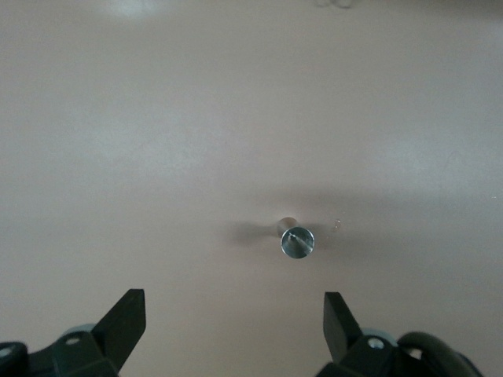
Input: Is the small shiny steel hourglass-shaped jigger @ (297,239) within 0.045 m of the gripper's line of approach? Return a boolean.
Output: False
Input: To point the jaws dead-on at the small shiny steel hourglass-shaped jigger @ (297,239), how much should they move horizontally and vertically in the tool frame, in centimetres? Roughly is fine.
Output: Right: 7 cm, then down: 3 cm.
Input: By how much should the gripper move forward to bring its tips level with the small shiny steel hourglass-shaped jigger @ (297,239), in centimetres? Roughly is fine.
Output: About 28 cm.
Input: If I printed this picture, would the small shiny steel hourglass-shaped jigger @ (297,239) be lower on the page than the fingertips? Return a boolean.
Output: False.
